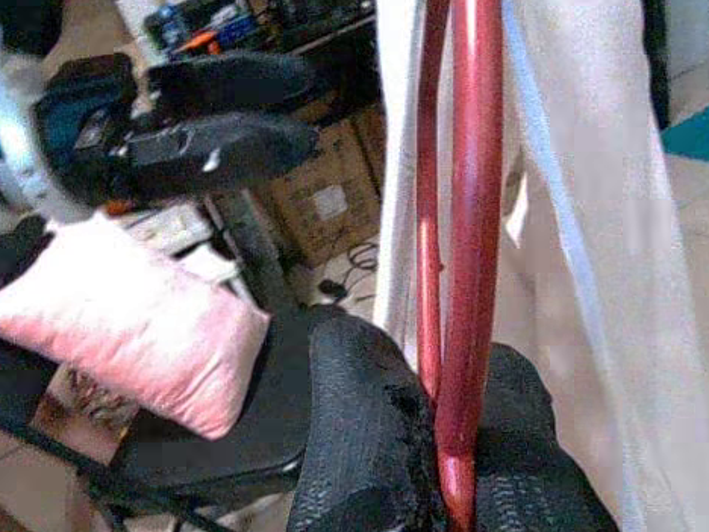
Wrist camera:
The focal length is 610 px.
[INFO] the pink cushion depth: 0.84 m
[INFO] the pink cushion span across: 0.20 m
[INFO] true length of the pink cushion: 0.34 m
